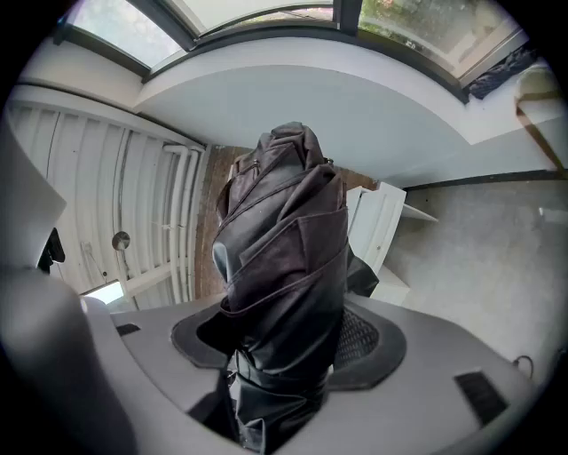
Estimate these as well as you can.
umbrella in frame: yes
